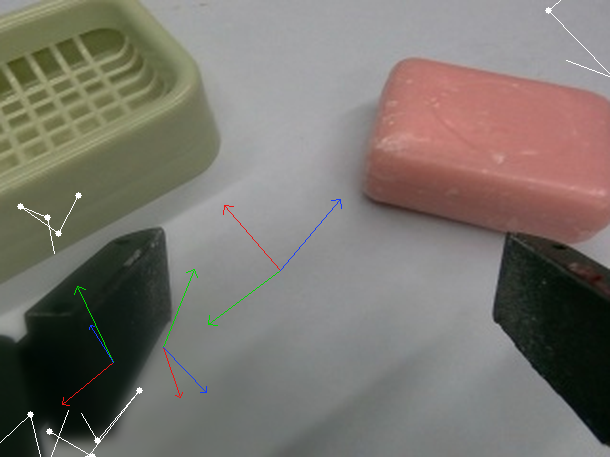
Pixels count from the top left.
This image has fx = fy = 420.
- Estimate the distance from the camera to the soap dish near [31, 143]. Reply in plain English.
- The camera is 14 centimetres from the soap dish near [31, 143].
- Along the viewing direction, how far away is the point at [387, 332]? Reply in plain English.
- Around 13 centimetres.
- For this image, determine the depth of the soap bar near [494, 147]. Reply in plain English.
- It's roughly 13 centimetres from the lens.
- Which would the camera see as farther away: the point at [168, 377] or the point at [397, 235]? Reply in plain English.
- That's the point at [397, 235].
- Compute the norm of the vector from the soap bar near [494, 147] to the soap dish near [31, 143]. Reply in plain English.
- Roughly 16 centimetres in a straight line.
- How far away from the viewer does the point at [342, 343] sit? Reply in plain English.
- Roughly 13 centimetres from the viewpoint.
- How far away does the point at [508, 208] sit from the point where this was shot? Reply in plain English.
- 13 centimetres or so.
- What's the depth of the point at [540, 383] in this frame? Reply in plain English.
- 12 centimetres, roughly.
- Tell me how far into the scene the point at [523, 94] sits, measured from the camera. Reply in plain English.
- Its depth is about 14 centimetres.
